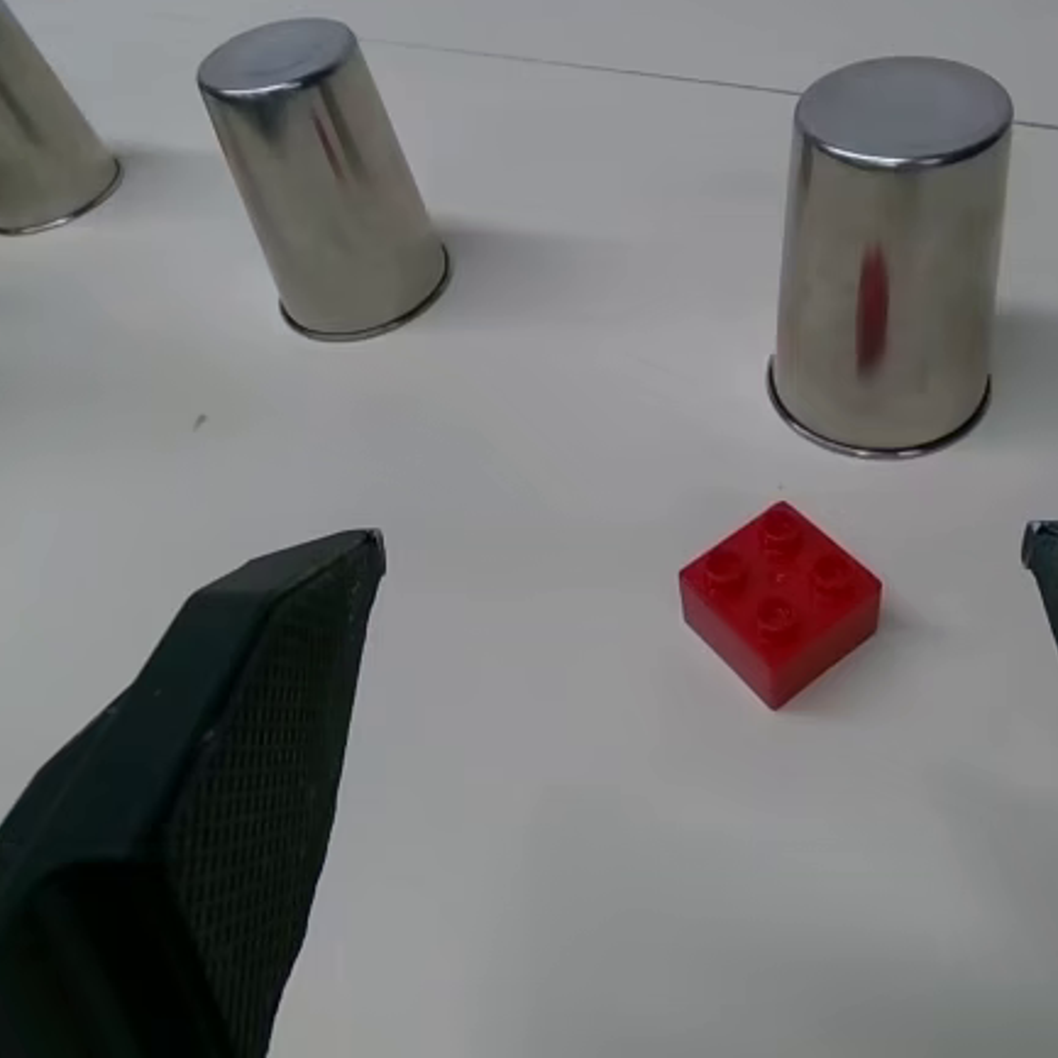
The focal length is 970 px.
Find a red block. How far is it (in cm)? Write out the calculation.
Location: (780, 599)
Edges: (724, 540), (839, 659)
Size in the image = √((839 − 724)² + (659 − 540)²) = 165 px
Actual size ≈ 3.4 cm
Distance = focal length × actual size ÷ size in the image = 970 × 3.4 ÷ 165 = 20.0 cm
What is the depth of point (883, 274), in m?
0.211
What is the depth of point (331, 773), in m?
0.085
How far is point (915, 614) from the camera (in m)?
0.209
